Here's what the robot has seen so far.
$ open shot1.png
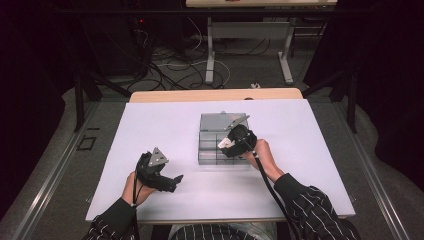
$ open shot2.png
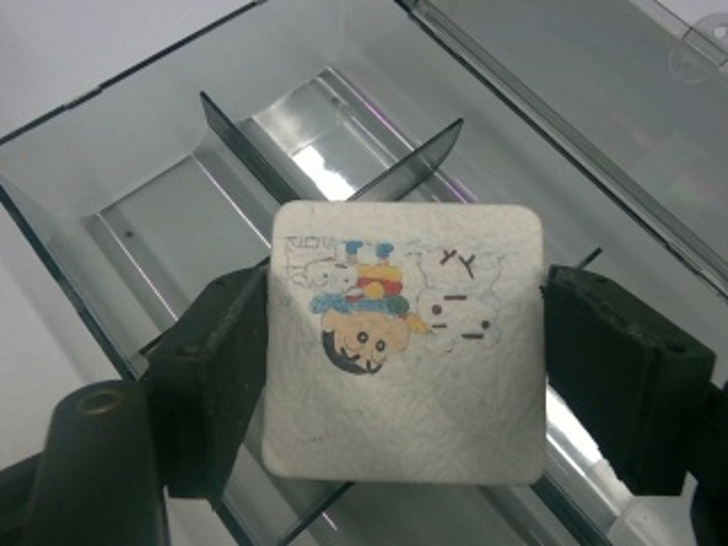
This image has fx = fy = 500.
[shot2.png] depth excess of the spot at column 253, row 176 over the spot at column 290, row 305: 7.9 centimeters.
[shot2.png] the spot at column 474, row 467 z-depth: 9.0 centimeters.
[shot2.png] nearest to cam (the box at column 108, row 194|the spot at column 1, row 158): The spot at column 1, row 158.
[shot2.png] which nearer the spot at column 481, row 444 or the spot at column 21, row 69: The spot at column 481, row 444.
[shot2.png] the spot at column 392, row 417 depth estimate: 9.2 centimeters.
